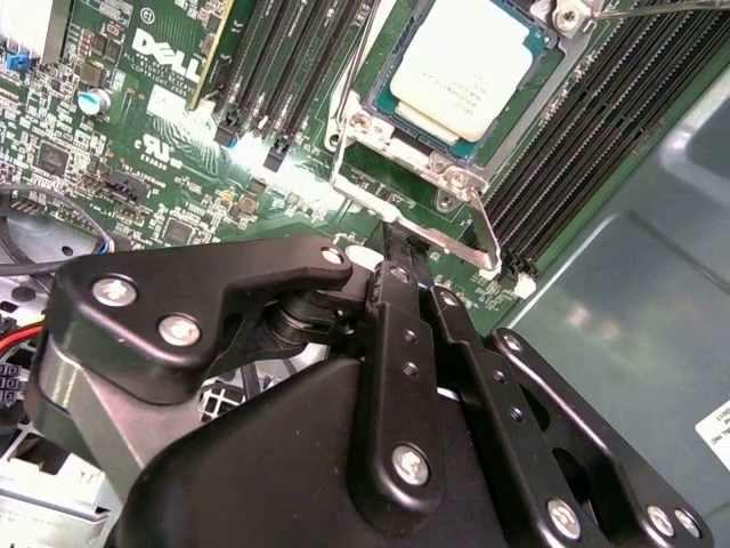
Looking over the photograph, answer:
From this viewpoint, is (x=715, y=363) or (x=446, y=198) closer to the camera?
(x=715, y=363)

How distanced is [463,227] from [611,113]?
75 millimetres

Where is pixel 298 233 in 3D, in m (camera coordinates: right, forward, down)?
(-0.030, 0.211, -0.018)

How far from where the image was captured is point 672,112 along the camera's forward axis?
0.183 m

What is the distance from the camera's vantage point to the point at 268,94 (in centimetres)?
17.6

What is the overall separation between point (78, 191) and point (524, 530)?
21.5 cm

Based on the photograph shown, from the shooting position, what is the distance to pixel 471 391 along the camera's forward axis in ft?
0.299

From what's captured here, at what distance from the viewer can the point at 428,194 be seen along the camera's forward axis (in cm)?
20.1

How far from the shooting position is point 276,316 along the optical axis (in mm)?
106

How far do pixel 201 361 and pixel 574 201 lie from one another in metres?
0.183

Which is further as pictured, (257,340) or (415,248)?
(415,248)

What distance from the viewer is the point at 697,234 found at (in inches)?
6.19

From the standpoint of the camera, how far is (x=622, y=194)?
19.7 centimetres

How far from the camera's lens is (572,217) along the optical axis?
20.4cm

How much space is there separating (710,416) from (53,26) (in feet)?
0.821

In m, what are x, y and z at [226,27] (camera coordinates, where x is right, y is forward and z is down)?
(-0.043, 0.142, -0.077)

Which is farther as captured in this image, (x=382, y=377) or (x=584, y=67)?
(x=584, y=67)

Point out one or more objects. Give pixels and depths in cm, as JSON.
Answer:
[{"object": "silvery-grey square cpu", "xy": [467, 64], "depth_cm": 16.7}, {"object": "thin metal cpu cover", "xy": [527, 114], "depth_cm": 18.2}]
